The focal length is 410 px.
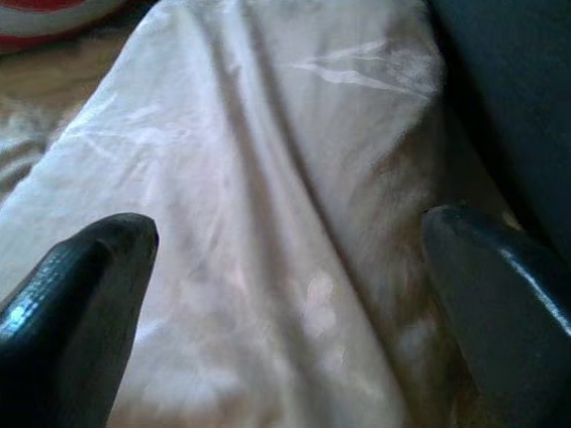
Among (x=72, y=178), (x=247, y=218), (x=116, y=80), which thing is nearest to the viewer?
(x=247, y=218)

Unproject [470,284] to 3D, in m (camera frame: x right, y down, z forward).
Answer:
(0.039, 0.015, 0.083)

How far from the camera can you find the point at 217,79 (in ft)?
0.944

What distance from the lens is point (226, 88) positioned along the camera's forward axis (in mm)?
278

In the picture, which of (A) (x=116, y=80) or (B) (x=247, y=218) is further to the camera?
(A) (x=116, y=80)

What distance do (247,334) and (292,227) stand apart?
56mm

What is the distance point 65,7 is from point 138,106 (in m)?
0.353

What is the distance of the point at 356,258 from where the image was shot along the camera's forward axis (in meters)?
0.183

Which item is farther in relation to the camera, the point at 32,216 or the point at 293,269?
the point at 32,216

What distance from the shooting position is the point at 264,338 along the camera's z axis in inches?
6.34

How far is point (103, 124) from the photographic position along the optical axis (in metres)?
0.294

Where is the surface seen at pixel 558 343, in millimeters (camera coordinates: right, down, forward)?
(42, 20, 61)

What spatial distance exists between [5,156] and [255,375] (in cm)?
42.4

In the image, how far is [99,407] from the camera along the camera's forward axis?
7.4 centimetres

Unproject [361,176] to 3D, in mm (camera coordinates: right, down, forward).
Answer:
(40, -20, 216)

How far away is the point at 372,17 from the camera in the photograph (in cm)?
30.9

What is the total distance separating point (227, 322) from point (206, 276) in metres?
0.029

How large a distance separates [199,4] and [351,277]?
0.316 m

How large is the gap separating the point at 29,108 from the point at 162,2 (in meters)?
0.220

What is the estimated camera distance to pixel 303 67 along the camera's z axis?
0.281 metres

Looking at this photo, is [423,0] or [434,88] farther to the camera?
[423,0]

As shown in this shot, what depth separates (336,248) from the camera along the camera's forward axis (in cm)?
18.7

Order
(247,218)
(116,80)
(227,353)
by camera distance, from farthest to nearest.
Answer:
(116,80)
(247,218)
(227,353)
